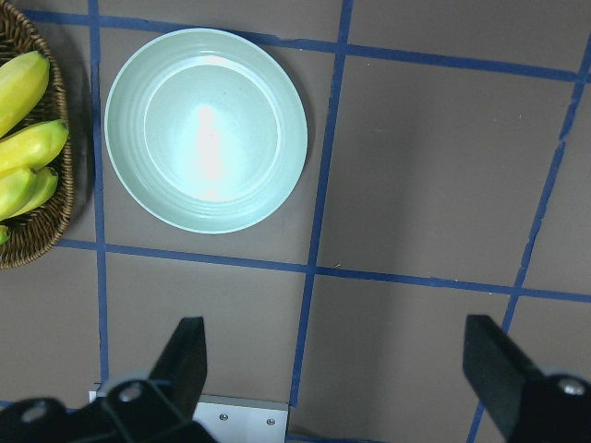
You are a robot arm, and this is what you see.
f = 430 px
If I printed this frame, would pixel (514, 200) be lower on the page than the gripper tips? no
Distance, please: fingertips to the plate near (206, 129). 32 cm
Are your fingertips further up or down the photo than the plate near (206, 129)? down
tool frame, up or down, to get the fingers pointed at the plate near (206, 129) up
